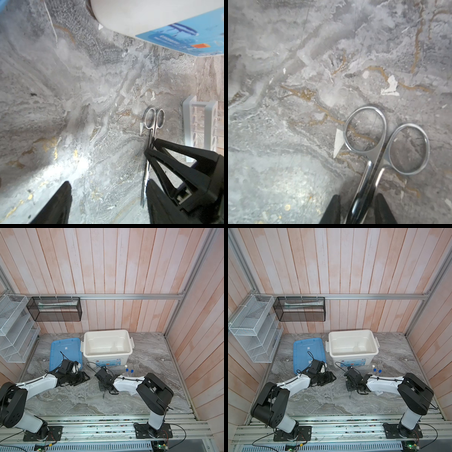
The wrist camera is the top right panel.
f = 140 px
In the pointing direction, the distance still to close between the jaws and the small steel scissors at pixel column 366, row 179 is 1 cm.
